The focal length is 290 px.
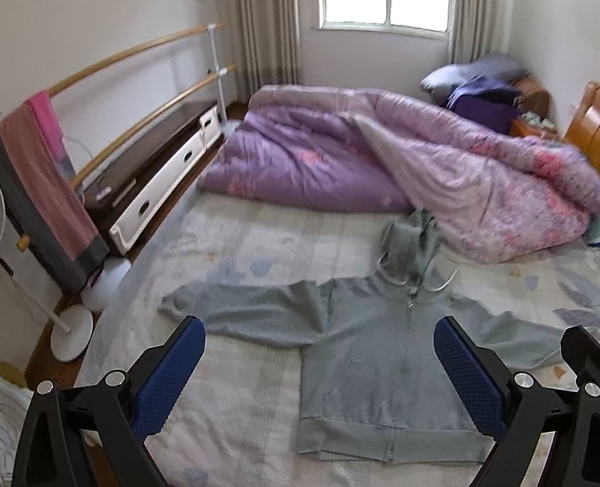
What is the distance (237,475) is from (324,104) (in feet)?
4.649

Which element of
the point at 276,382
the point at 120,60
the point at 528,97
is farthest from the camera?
the point at 528,97

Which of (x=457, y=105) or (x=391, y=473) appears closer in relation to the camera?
(x=391, y=473)

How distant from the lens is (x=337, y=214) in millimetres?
946

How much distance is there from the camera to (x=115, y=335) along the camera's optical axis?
653 millimetres

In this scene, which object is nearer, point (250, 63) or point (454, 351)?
point (454, 351)

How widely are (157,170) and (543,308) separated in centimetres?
209.5

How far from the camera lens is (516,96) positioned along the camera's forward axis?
5.134ft

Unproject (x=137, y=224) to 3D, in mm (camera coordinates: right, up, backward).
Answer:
(-1003, 109, -1562)

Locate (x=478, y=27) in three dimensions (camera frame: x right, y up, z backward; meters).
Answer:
(1.787, 2.231, -1.885)

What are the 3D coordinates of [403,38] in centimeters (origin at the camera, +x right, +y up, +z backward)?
(105.0, 217.3, -231.5)

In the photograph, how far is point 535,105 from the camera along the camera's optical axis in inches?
60.78

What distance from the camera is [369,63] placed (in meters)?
2.598

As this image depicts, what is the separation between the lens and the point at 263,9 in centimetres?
230.5

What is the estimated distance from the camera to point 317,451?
464 mm

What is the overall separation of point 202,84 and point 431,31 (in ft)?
7.860

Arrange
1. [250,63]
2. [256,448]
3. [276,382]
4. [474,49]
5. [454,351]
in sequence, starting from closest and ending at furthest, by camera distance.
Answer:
[454,351]
[256,448]
[276,382]
[474,49]
[250,63]

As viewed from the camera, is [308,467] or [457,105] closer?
[308,467]

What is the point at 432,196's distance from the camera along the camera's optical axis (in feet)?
2.781

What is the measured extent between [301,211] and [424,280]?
46.1cm

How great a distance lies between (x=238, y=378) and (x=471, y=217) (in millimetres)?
827

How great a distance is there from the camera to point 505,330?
590mm

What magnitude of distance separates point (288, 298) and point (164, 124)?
1.953m
